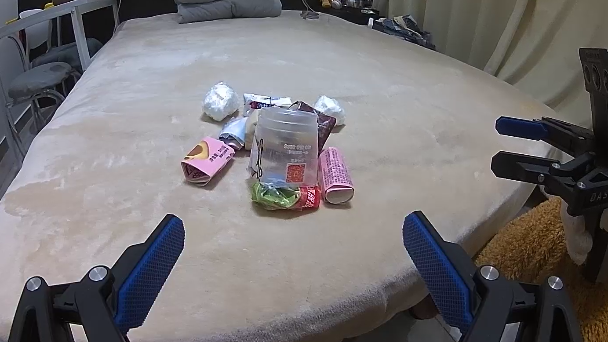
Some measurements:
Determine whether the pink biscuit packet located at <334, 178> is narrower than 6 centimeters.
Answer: yes
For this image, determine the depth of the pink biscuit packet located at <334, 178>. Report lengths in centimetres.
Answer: About 27.8 centimeters.
